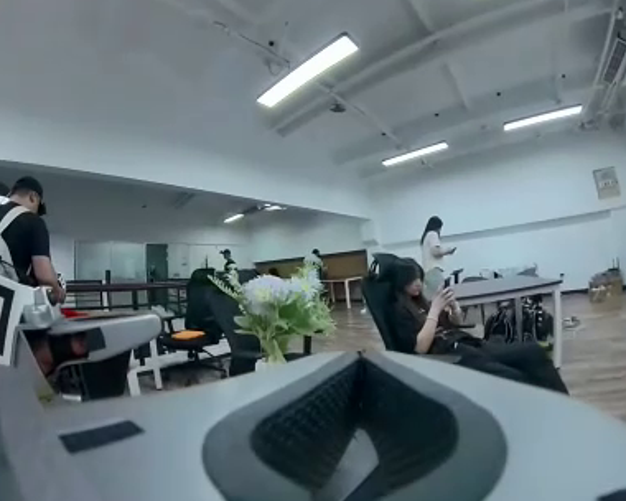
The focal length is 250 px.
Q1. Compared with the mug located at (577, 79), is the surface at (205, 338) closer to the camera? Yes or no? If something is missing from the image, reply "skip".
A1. skip

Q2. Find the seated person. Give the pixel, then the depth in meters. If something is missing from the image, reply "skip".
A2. (452, 322), 1.33 meters

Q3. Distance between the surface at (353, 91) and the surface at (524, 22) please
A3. 2.23 meters

